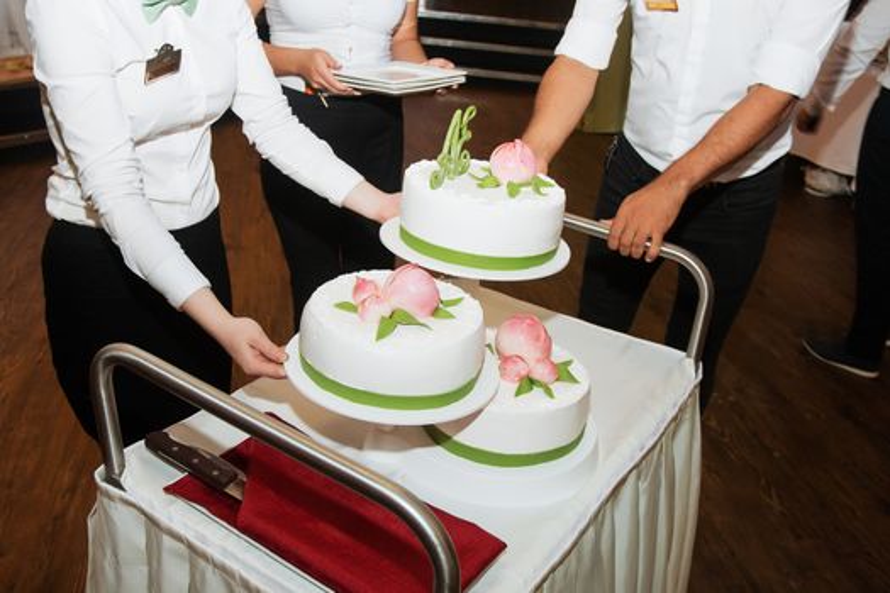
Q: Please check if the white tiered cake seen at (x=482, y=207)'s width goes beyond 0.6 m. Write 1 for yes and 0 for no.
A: 0
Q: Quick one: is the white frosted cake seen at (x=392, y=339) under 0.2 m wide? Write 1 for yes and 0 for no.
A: 0
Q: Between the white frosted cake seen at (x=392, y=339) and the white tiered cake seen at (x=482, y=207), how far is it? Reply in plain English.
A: The distance separating the white tiered cake seen at (x=482, y=207) and the white frosted cake seen at (x=392, y=339) is roughly 0.30 m.
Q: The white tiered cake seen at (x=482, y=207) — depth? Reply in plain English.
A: The range from the camera to the white tiered cake seen at (x=482, y=207) is 1.94 m.
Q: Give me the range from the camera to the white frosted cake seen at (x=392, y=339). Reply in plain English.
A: The depth of the white frosted cake seen at (x=392, y=339) is 1.75 m.
